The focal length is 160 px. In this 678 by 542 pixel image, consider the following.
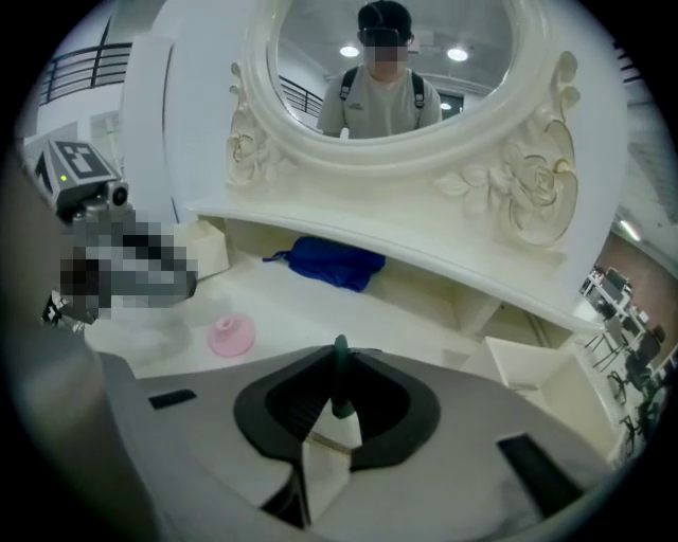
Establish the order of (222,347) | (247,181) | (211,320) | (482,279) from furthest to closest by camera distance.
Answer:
1. (247,181)
2. (211,320)
3. (222,347)
4. (482,279)

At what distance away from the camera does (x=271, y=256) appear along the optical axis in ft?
0.896

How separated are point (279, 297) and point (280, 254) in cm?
10.1

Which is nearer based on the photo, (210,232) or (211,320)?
(211,320)

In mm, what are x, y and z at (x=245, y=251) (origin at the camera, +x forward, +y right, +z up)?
(281, -179, 30)

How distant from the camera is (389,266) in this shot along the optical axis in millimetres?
234

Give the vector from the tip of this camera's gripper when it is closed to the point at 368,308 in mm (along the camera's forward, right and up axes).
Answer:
(82, 43, 3)

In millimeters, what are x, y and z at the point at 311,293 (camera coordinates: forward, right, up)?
(205, -35, -35)

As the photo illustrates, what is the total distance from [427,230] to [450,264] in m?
0.117

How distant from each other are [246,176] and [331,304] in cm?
34.0

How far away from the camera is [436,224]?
0.659ft

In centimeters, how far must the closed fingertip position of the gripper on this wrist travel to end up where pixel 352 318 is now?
7.3

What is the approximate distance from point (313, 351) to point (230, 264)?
0.233 metres

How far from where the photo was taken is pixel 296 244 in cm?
26.6

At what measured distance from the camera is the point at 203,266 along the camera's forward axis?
19.5 cm

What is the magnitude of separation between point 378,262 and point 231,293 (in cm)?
20.9

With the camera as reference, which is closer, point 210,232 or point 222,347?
point 222,347

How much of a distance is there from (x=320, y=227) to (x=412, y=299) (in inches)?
5.98

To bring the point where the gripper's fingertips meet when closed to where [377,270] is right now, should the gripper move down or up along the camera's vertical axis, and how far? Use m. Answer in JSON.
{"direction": "up", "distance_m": 0.048}

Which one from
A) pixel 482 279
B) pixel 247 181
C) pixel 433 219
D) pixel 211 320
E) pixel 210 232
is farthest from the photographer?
pixel 247 181

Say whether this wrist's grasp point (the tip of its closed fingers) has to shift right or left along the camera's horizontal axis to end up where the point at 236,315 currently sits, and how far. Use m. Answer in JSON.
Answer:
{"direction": "left", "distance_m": 0.111}

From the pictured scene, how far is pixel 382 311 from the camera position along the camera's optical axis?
0.605ft

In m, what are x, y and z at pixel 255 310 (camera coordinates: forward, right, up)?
(0.173, -0.098, -0.052)

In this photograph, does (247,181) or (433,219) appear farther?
(247,181)

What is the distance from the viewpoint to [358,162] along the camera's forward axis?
0.195m

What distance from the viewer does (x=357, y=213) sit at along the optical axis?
0.788 ft

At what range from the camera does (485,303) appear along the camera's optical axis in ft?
0.416
